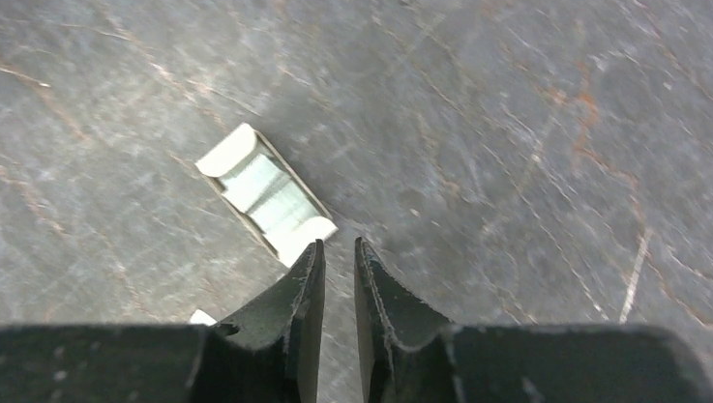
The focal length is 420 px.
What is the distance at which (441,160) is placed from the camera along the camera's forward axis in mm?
211

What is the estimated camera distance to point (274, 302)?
89 mm

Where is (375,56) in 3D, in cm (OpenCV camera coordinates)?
(0.9, -7.0, 20.3)

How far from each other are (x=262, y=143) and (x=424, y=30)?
9.6 cm

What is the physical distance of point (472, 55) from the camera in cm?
20.8

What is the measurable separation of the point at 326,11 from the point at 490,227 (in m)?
0.134

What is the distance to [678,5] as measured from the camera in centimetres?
21.8

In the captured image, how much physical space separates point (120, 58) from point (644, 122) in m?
0.263

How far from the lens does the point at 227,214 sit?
20.1 cm

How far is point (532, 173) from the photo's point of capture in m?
0.217

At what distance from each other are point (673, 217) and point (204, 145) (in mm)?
248

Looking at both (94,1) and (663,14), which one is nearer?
(94,1)

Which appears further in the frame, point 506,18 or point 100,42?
point 506,18

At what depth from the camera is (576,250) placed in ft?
0.736

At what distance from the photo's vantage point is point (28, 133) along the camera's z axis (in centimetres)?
18.7

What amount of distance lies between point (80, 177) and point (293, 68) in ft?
0.371

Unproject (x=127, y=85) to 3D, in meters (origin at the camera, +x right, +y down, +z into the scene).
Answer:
(-0.107, -0.054, 0.191)

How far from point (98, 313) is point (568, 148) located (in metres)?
0.250

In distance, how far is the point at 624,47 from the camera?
0.711ft

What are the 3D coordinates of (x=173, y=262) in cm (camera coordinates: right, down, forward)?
(-8.9, 3.0, 20.0)

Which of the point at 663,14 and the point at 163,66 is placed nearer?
the point at 163,66
